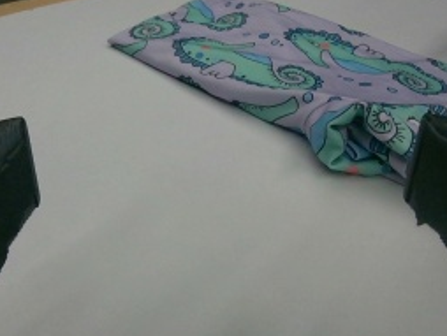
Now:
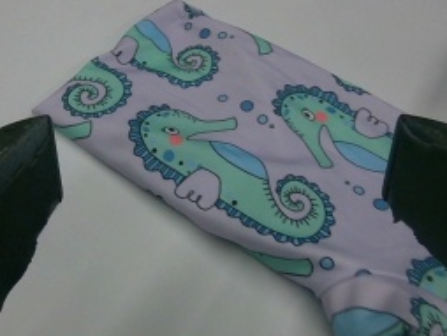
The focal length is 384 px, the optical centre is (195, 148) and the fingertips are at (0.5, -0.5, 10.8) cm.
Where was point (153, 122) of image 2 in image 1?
[192, 42]
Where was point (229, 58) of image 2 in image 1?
[255, 15]
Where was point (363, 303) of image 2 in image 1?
[331, 109]
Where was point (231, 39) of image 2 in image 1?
[258, 6]
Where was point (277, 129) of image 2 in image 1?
[285, 46]
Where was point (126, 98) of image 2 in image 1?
[175, 33]
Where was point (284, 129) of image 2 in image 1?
[291, 47]
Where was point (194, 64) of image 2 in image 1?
[228, 21]
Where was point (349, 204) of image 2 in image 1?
[337, 83]
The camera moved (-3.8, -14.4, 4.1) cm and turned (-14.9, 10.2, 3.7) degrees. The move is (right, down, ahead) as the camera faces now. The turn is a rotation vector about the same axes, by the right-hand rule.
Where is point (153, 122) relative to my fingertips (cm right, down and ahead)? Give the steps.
In image 1: (192, 42)
Lens distortion: small
Without the rotation = (192, 42) rotated by (14.9, -10.2, -3.7) degrees = (107, -78)
Parallax in y = -78 - 122 = -200 px
Pixels from centre = -78 - 148 = -226 px
Depth = (focal length · move down - pixels from centre · move ahead) / parallax = (384 · (-14.4) - (-226) · 4.1) / (-200) = (-5529.6 - (-926.6)) / (-200) = -4603 / (-200) = 23.0 cm
Right of the camera = (x - centre x) · depth / focal length = (153 - 195) · 23.0 / 384 = -2.5 cm
Down from the camera = (y - centre y) · depth / focal length = (122 - 148) · 23.0 / 384 = -1.6 cm
Offset = (right, down, depth) - fingertips = (-2.5, -1.6, 23.0) - (0.5, -0.5, 10.8) = (-3.0, -1.1, 12.2) cm
Between the fingers? no
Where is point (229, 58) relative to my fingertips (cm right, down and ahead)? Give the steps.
In image 1: (255, 15)
Lens distortion: small
Without the rotation = (255, 15) rotated by (14.9, -10.2, -3.7) degrees = (176, -111)
Parallax in y = -111 - 58 = -169 px
Pixels from centre = -111 - 148 = -259 px
Depth = (focal length · move down - pixels from centre · move ahead) / parallax = (384 · (-14.4) - (-259) · 4.1) / (-169) = (-5529.6 - (-1061.9)) / (-169) = -4467.7 / (-169) = 26.4 cm
Right of the camera = (x - centre x) · depth / focal length = (229 - 195) · 26.4 / 384 = 2.3 cm
Down from the camera = (y - centre y) · depth / focal length = (58 - 148) · 26.4 / 384 = -6.2 cm
Offset = (right, down, depth) - fingertips = (2.3, -6.2, 26.4) - (0.5, -0.5, 10.8) = (1.8, -5.7, 15.6) cm
Between the fingers? no
